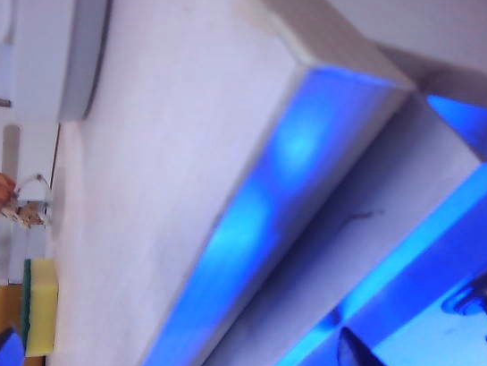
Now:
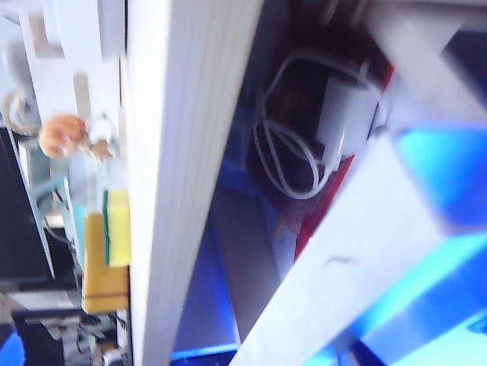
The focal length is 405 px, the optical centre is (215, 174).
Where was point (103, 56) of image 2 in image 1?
[60, 116]
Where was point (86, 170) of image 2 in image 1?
[0, 227]
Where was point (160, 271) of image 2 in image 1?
out of view
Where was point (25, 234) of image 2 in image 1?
out of view
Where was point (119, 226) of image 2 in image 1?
[43, 308]
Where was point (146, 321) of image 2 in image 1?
out of view
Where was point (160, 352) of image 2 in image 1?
out of view
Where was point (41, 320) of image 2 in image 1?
out of view
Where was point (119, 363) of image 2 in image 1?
out of view
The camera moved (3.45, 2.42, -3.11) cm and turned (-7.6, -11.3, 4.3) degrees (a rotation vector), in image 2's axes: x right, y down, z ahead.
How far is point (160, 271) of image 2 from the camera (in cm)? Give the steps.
In image 1: out of view, so can't triangulate
Estimated depth ~ 21.4 cm
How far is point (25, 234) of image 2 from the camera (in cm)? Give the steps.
In image 1: out of view, so can't triangulate
Estimated depth ~ 91.0 cm
